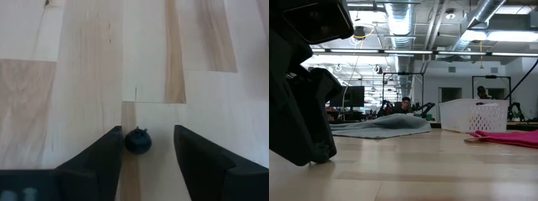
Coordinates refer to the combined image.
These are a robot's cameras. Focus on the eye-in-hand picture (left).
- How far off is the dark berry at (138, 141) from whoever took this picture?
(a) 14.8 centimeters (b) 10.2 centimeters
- (b)
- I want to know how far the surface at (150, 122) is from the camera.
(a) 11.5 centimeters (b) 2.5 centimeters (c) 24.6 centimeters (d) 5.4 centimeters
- (a)
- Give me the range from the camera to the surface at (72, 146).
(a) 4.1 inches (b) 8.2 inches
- (a)
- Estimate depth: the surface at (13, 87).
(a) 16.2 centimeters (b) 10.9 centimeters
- (b)
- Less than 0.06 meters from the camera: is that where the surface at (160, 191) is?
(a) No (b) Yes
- (a)
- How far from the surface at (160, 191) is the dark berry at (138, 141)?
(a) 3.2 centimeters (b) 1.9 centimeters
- (a)
